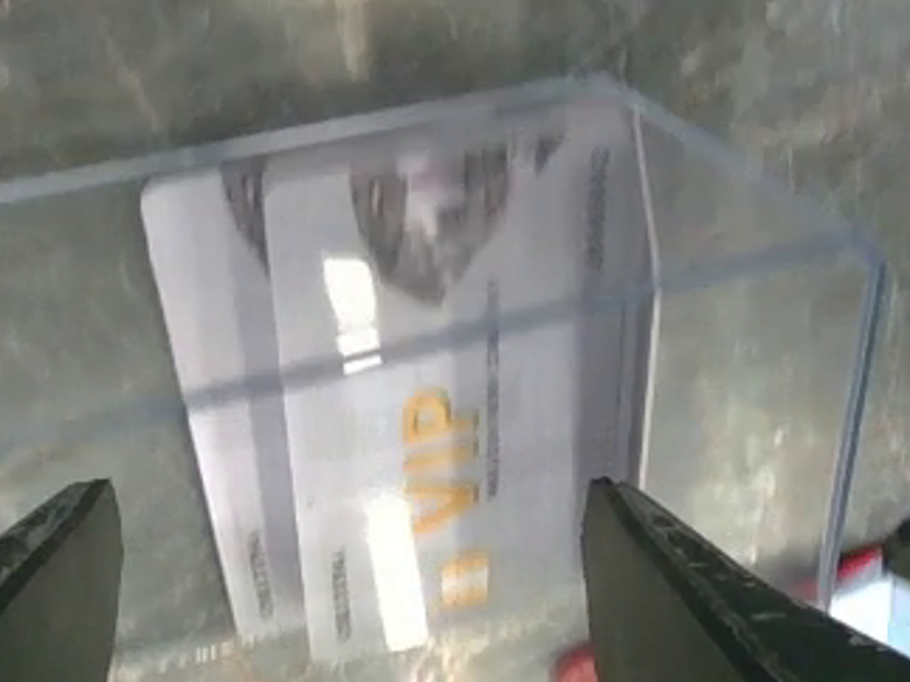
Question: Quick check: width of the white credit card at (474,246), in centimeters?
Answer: 6.4 centimeters.

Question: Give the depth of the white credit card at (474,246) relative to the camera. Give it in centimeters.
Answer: 19.3 centimeters.

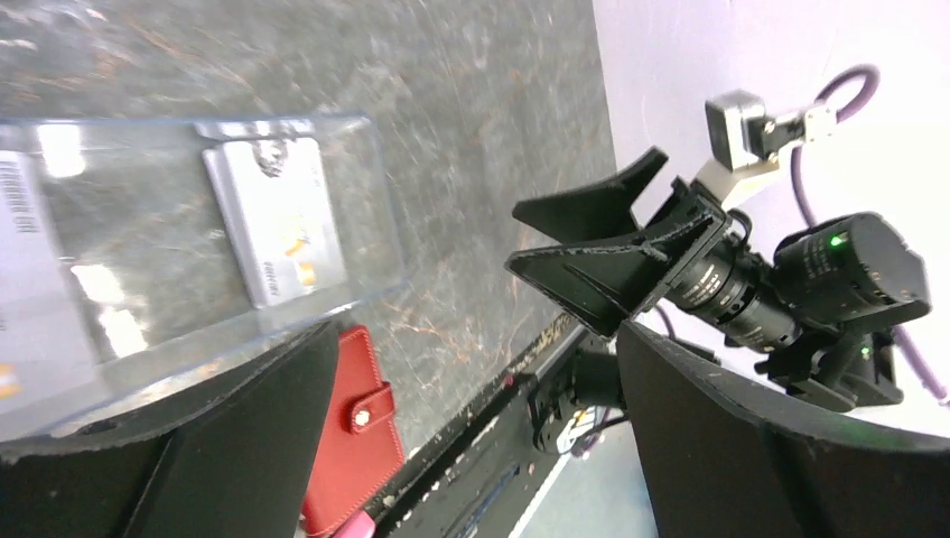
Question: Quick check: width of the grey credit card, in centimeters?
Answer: 5.8 centimeters.

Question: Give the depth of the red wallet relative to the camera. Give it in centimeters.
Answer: 30.1 centimeters.

